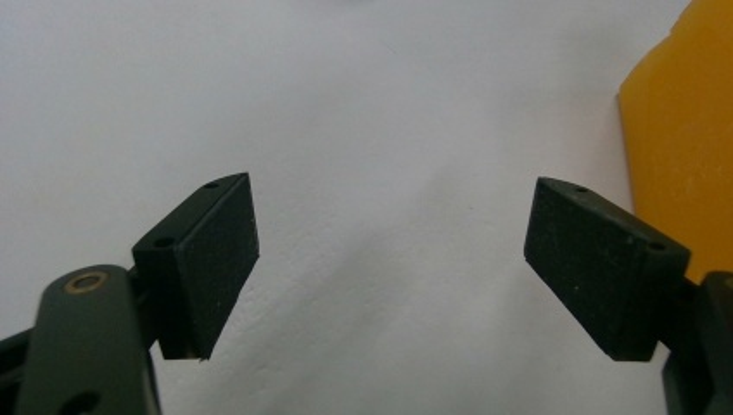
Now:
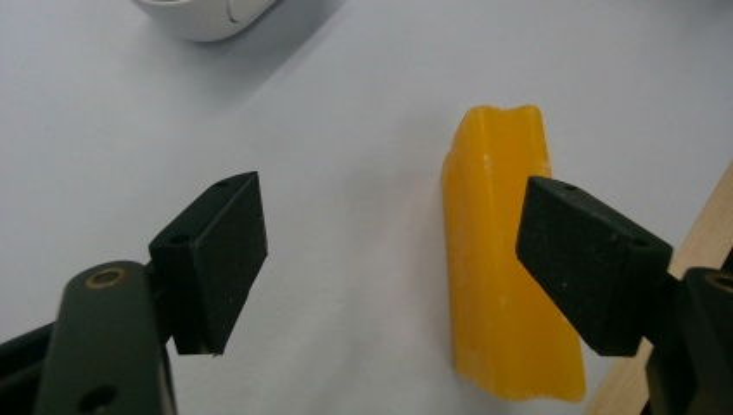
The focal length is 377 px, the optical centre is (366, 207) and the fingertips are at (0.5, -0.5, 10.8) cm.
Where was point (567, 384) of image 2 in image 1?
out of view
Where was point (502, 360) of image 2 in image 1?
out of view
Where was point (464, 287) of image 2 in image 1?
[689, 203]
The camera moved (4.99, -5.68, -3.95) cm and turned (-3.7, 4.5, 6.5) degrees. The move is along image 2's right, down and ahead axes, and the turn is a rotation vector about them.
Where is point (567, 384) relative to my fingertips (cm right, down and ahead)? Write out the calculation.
In image 1: out of view, so can't triangulate
Depth ~ 12.2 cm
Right of the camera = (x - centre x) * depth / focal length = (567 - 366) * 12.2 / 377 = 6.5 cm
Down from the camera = (y - centre y) * depth / focal length = (384 - 207) * 12.2 / 377 = 5.7 cm
From the fingertips = (right, down, depth) - fingertips = (6.5, 5.7, 12.2) - (0.5, -0.5, 10.8) = (6.0, 6.2, 1.4) cm
Would closing now pinch that exact spot? no
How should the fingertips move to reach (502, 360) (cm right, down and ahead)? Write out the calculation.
In image 1: out of view, so can't triangulate
Depth ~ 12.4 cm
Right of the camera = (x - centre x) * depth / focal length = (502 - 366) * 12.4 / 377 = 4.5 cm
Down from the camera = (y - centre y) * depth / focal length = (360 - 207) * 12.4 / 377 = 5.0 cm
From the fingertips = (right, down, depth) - fingertips = (4.5, 5.0, 12.4) - (0.5, -0.5, 10.8) = (4.0, 5.5, 1.6) cm
Would closing now pinch that exact spot? no
